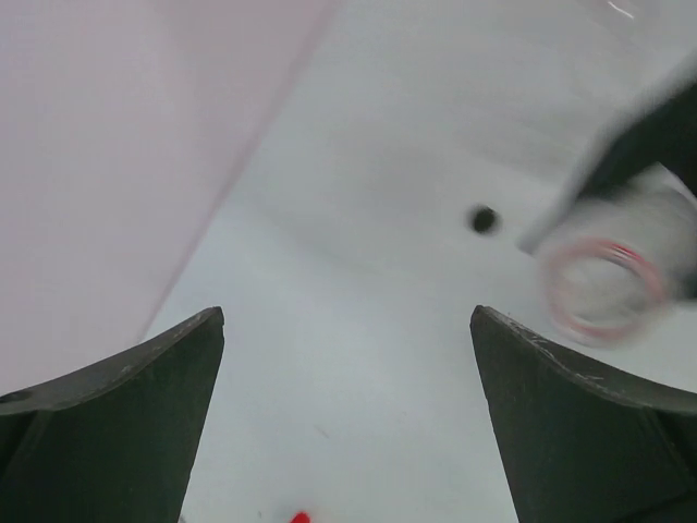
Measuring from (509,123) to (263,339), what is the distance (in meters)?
0.42

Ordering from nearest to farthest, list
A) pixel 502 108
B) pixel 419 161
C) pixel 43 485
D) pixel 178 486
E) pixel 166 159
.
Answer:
pixel 43 485
pixel 178 486
pixel 502 108
pixel 419 161
pixel 166 159

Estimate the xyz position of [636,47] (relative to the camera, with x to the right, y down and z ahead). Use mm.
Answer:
(299, -229, 443)

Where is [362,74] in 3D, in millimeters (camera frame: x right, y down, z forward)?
(15, -283, 631)

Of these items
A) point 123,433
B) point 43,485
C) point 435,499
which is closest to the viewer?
point 43,485

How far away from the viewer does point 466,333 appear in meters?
0.46

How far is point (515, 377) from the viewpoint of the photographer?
0.358 ft

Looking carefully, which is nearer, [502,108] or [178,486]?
[178,486]

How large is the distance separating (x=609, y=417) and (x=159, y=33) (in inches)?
25.23

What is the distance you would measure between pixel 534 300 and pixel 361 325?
8.00 inches

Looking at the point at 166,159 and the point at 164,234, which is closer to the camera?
the point at 166,159

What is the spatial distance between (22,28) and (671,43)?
677mm

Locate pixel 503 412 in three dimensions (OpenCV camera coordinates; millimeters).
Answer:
(42, 41, 118)

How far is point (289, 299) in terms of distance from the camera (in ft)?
1.96

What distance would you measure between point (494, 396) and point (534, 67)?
1.611 feet

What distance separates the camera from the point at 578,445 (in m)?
0.08

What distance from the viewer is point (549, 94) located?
0.48 meters

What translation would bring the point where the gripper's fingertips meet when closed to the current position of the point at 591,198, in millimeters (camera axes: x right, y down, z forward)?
(110, -47, 41)

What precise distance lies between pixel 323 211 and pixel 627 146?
462 mm

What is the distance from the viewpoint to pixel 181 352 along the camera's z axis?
0.11 m

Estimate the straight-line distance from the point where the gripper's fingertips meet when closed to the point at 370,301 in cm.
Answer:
38.3

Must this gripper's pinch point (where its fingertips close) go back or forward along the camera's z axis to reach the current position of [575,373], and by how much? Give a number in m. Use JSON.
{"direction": "back", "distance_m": 0.061}

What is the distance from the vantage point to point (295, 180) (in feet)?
2.12

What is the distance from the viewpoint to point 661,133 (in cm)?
15.3

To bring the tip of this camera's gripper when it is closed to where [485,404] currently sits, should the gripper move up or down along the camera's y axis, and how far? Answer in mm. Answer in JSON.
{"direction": "down", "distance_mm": 126}

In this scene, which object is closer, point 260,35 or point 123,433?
point 123,433

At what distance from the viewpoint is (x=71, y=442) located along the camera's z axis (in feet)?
0.23
